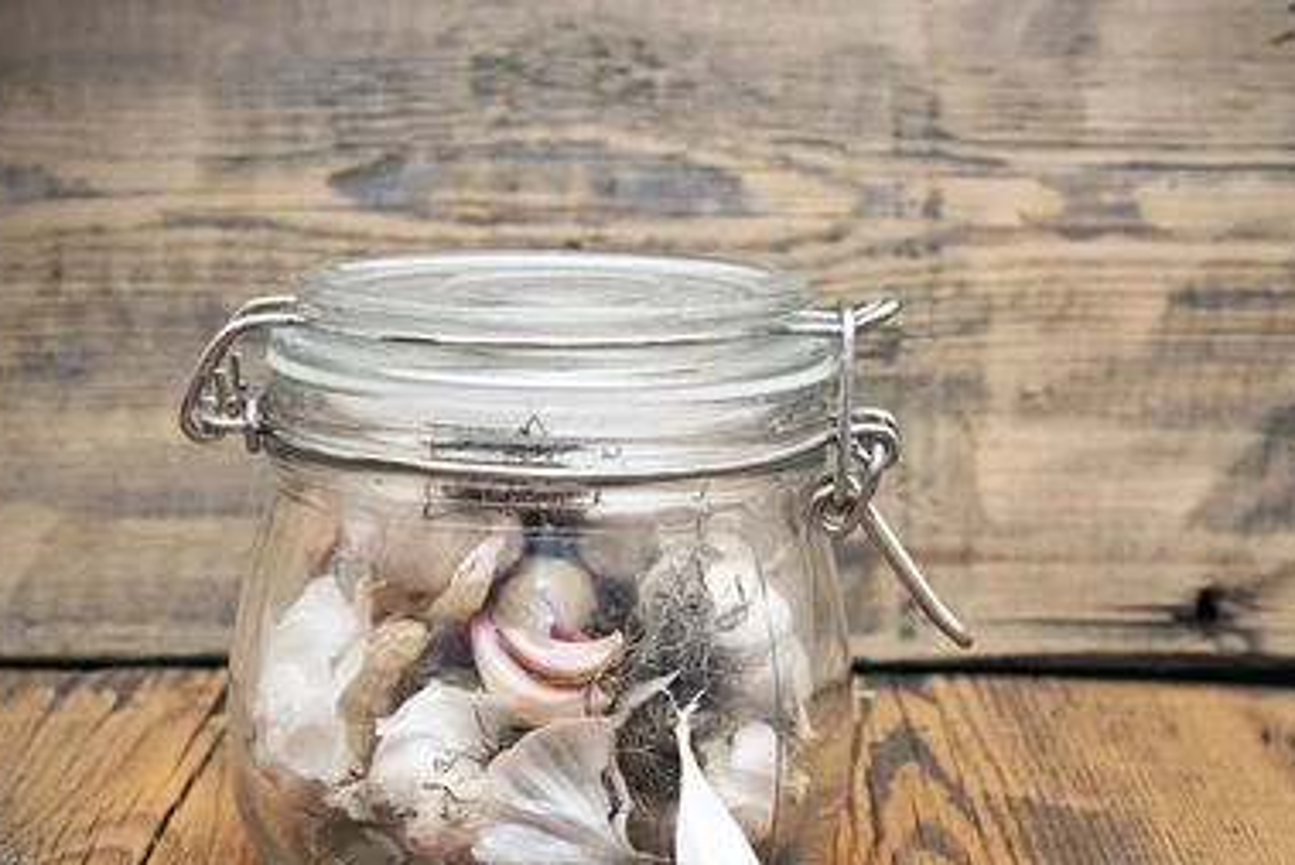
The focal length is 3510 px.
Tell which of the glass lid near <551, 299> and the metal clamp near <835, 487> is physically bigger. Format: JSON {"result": "metal clamp"}
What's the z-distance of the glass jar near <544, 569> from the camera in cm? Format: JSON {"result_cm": 56.7}
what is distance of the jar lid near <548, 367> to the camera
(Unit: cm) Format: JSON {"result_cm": 56.5}
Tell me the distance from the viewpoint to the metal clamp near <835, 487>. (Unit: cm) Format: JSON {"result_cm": 59.6}
